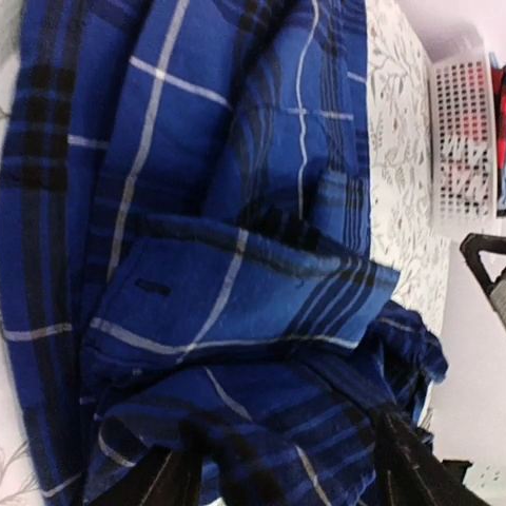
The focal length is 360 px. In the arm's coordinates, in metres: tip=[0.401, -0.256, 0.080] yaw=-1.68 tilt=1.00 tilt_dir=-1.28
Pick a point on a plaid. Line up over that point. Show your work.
Plaid: at (193, 294)
Going straight down, the gripper lands at: (232, 406)
Error right in the picture ≈ 0.002 m
Error up in the picture ≈ 0.033 m
Picture right, in the arm's axes = (cos(yaw), sin(yaw)) = (cos(-1.68), sin(-1.68)) = (-0.109, -0.994)
Picture up, in the arm's axes = (-sin(yaw), cos(yaw)) = (0.994, -0.109)
Move = error right · picture right + error up · picture up = 0.002 · (-0.109, -0.994) + 0.033 · (0.994, -0.109) = (0.033, -0.006) m
Goal = tip + move = (0.401, -0.256) + (0.033, -0.006) = (0.434, -0.262) m
Distance to move = √(0.033² + (-0.006)²) = 0.034 m
Lined up before moving (within 0.02 m)? 0.034 ≥ 0.02, so no
